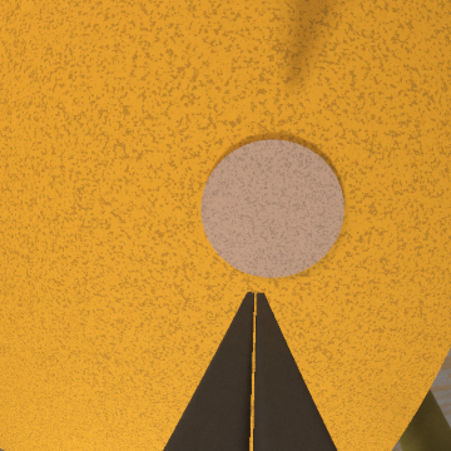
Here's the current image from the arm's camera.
**i need the depth for the coaster at (272, 208)
Report lengths in centimeters.**
Close to 18.3 cm.

**the move, not forward, that aims the claw at the coaster at (272, 208)? Report lengths in centimeters.**
Move 0.9 cm right and 1.4 cm up.

**What's the remaining forward stroke to the spot at pixel (367, 435)? Report lengths in centimeters.**
Around 8.6 cm to go.

**Would a 10 cm advance of the TCP along its approach vector fall short of the spot at pixel (29, 120)?**
no

**Operator question: how far should I jog the arm left/right and up/down to center on the spot at pixel (367, 435)? Report lengths in centimeters.**
Correction is 12.1 cm right and 24.2 cm down.

